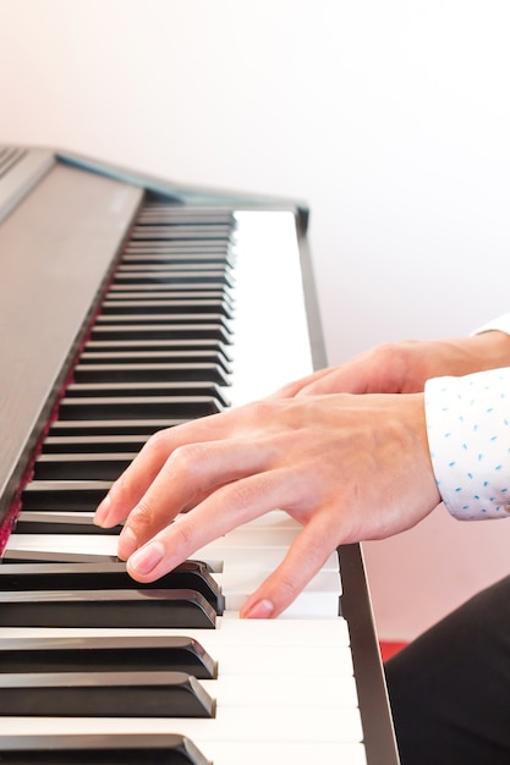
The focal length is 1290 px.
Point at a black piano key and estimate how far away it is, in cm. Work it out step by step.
Pixel: (138, 407)
Opposite edges: (59, 408), (223, 406)
Apparent size = √((223 - 59)² + (408 - 406)²) = 164 px
Actual size ≈ 9.3 cm
Depth = focal length · actual size / apparent size = 1290 · 9.3 / 164 = 73.2 cm
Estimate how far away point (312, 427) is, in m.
0.638
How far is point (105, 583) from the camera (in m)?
0.572
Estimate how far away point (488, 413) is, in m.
0.653
